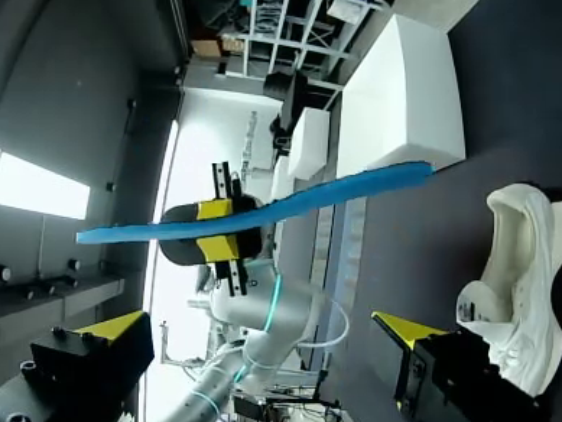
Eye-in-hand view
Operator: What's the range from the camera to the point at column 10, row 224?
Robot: approximately 203 centimeters
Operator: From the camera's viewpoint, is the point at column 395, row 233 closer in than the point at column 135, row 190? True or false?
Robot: true
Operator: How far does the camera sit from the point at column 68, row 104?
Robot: approximately 273 centimeters
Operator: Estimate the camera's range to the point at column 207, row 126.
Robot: approximately 489 centimeters
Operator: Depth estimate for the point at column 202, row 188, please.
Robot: approximately 478 centimeters
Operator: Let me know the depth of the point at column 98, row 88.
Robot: approximately 332 centimeters
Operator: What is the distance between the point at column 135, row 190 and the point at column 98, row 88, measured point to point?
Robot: approximately 184 centimeters
